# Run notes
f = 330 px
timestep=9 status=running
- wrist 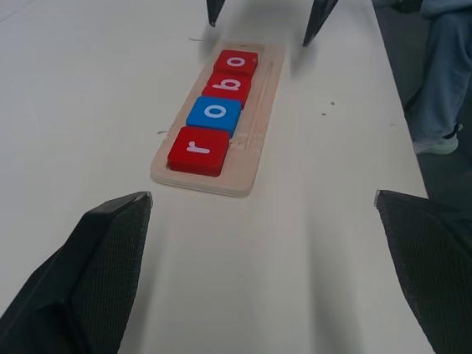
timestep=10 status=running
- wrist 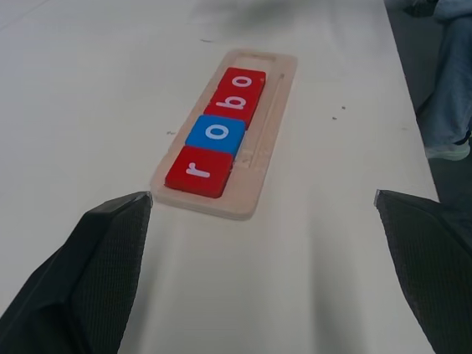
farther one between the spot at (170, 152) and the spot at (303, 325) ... The spot at (170, 152).
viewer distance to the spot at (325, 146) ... 224 millimeters.
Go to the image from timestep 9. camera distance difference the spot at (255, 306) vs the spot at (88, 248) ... 84 millimeters.
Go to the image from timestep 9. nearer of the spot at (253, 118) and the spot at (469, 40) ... The spot at (253, 118).
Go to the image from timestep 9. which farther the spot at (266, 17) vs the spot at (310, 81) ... The spot at (266, 17).
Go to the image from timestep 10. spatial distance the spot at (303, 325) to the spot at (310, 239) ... 45 millimeters.
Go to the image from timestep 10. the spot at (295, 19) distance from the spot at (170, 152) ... 236 millimeters.
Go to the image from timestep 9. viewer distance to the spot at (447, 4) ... 904 millimeters.
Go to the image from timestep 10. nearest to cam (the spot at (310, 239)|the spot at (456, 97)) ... The spot at (310, 239).
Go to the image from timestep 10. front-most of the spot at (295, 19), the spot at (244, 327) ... The spot at (244, 327).
